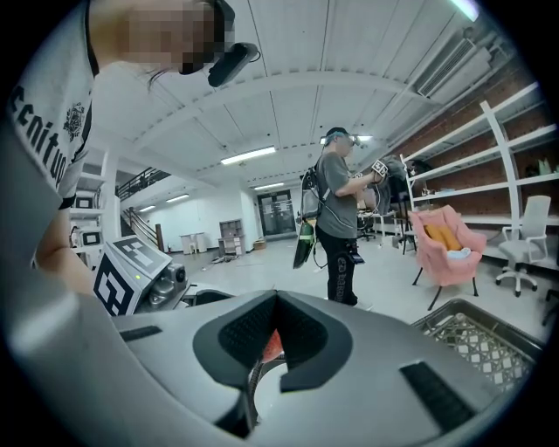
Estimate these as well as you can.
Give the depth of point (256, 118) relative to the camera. approximately 1.72 metres
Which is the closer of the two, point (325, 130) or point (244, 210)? point (325, 130)
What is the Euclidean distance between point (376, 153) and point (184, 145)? approximately 4.56 metres
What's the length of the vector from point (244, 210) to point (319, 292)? approximately 3.18 metres
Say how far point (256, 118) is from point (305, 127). approximately 0.92 metres
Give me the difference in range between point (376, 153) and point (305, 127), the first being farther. approximately 0.88 metres
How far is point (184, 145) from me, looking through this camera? approximately 1.88 metres
